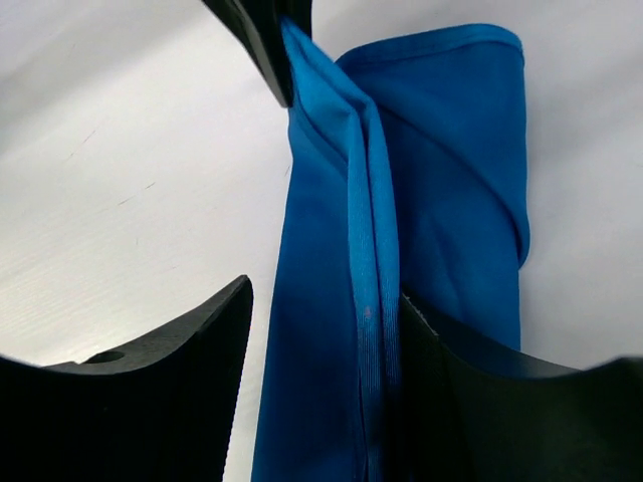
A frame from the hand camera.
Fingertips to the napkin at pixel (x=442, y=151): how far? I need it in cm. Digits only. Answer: 7.4
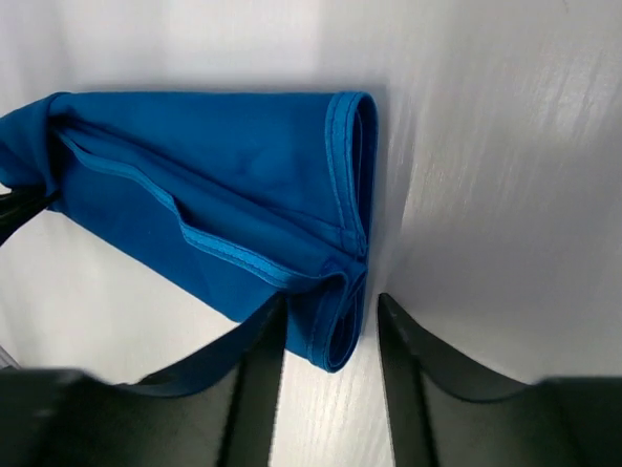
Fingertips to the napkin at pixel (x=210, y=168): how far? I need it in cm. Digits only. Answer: 7.3
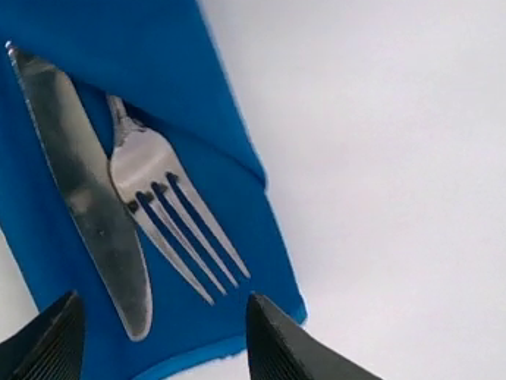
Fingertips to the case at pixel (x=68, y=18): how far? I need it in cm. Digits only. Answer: 10.1
